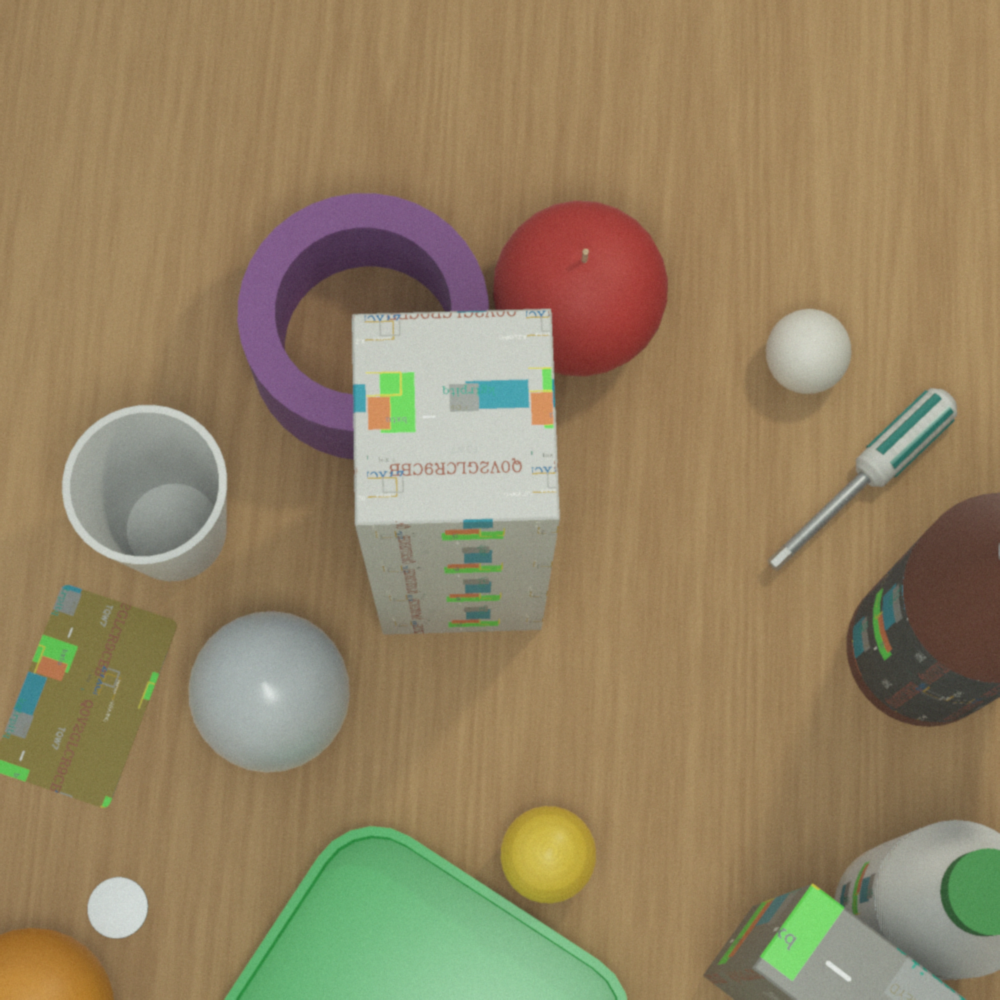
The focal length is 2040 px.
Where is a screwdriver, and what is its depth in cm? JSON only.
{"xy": [881, 461], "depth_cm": 89.3}
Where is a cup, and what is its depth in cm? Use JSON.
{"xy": [149, 492], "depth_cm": 90.0}
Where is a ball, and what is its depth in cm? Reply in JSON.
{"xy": [269, 691], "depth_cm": 81.7}
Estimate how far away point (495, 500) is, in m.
0.69
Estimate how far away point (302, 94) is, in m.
0.95
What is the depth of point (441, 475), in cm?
69.2
